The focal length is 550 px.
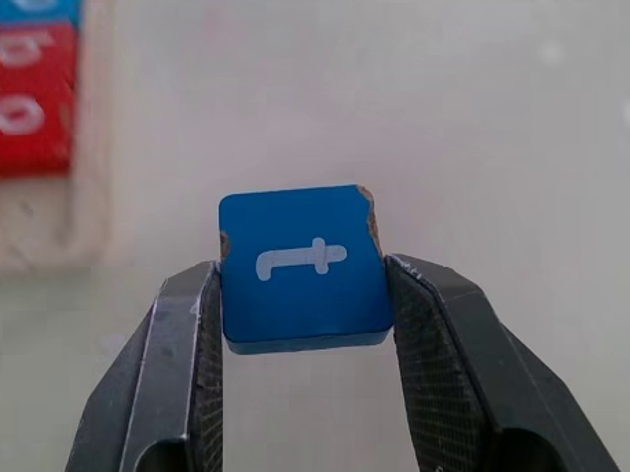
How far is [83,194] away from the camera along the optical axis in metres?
0.160

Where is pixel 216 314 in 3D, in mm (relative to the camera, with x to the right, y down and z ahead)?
(-16, 13, 89)

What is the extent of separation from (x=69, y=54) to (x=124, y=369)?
0.513ft

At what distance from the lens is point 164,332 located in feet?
0.233

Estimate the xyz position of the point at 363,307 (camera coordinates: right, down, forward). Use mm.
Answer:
(9, 13, 100)

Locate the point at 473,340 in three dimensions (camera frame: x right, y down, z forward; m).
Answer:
(0.020, 0.013, 0.070)

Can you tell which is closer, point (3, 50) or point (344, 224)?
point (344, 224)

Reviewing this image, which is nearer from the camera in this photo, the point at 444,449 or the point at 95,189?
the point at 444,449

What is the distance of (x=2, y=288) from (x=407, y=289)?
116mm

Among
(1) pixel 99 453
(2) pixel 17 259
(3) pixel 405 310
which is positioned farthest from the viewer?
(2) pixel 17 259

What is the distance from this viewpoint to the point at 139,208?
160 mm

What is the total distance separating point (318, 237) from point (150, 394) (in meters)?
0.051

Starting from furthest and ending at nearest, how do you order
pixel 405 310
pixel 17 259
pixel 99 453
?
pixel 17 259
pixel 405 310
pixel 99 453

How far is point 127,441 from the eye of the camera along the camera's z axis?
58 mm

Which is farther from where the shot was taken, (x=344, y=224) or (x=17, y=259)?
(x=17, y=259)

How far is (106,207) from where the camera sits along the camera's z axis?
6.27 inches

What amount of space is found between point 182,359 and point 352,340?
4.1cm

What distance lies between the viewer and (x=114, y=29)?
19.9 centimetres

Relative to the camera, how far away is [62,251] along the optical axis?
0.151 metres

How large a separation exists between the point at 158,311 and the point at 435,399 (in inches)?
1.56

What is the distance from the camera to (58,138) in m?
0.165

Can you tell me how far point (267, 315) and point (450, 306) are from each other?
3.6 centimetres

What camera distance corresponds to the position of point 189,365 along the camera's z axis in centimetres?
6.6
